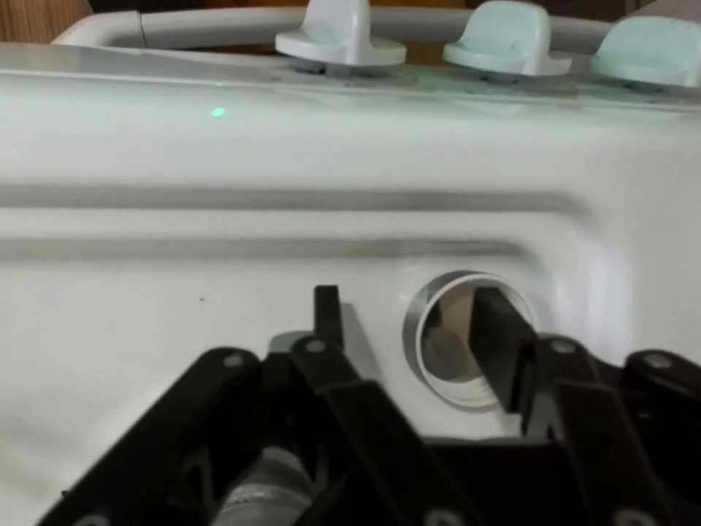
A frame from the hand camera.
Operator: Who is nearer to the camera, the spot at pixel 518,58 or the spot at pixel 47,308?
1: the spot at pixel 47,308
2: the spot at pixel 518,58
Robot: 1
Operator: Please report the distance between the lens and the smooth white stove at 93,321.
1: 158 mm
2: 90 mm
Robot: 1
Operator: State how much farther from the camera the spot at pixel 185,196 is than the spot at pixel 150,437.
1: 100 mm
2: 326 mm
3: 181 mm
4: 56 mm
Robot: 4
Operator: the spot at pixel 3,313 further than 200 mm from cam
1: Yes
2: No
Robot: 2
